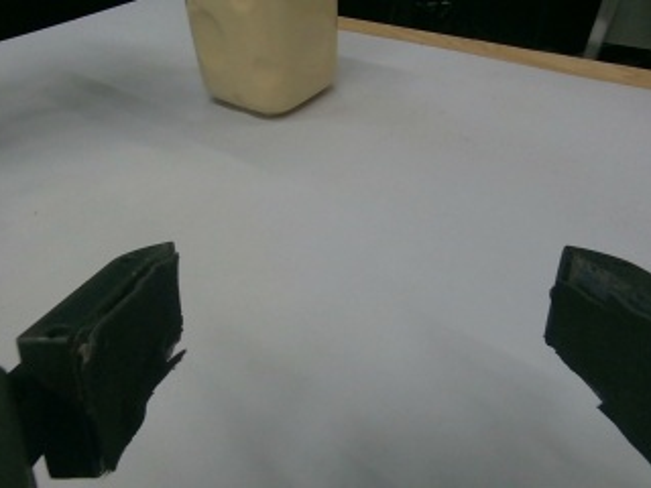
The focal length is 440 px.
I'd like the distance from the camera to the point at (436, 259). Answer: Roughly 20.5 centimetres.
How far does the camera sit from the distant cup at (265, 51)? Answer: About 27.5 centimetres.
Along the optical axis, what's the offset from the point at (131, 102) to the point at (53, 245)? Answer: -12.1 centimetres.
